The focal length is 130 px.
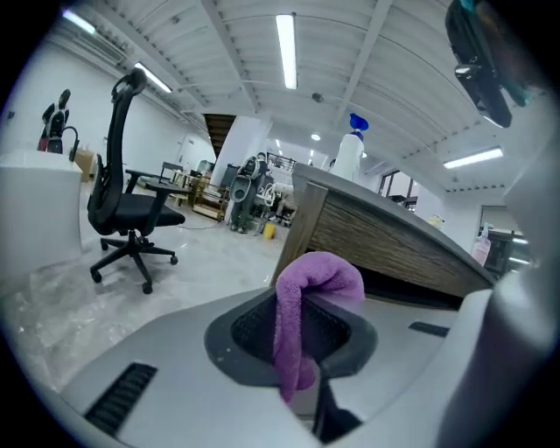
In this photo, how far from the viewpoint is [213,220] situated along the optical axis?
97.98 inches

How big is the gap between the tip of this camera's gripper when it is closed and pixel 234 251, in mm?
1640

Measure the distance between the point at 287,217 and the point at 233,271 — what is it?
2.37 metres

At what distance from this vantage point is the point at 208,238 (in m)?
1.64

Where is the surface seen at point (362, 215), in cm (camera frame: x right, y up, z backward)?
(7.7, 0.8, -11.6)

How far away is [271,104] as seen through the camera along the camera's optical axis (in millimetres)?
2364

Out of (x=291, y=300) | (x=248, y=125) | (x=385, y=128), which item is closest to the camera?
(x=291, y=300)

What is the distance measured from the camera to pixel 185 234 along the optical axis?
1461 mm

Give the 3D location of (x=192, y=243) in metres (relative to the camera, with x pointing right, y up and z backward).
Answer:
(-1.026, -0.229, -1.332)

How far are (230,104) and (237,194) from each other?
8.124 ft

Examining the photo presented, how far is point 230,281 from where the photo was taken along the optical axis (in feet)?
3.37

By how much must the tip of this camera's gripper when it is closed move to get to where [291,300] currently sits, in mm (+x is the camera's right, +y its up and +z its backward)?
(-2, -2, 23)

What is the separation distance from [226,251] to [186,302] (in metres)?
0.89

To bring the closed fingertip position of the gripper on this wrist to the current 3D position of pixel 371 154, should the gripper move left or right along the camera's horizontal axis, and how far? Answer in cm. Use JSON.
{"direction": "right", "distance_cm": 196.2}

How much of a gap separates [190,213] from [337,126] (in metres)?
3.52

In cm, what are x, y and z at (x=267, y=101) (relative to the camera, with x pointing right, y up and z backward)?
(-34.7, 270.1, -230.6)

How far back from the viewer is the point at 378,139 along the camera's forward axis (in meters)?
2.18

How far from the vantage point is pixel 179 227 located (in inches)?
61.40

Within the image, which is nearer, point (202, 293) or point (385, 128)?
point (202, 293)

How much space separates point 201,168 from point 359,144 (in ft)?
15.93

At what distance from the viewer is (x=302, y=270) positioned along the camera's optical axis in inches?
3.62

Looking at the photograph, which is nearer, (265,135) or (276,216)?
(265,135)

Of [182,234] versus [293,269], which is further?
[182,234]

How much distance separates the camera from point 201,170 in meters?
3.76

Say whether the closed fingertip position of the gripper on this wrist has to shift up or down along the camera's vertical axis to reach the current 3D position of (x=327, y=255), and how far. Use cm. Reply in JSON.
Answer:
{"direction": "up", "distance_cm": 2.9}

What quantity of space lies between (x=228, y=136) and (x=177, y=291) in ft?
11.54

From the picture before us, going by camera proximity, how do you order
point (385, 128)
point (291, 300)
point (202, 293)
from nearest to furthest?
1. point (291, 300)
2. point (202, 293)
3. point (385, 128)
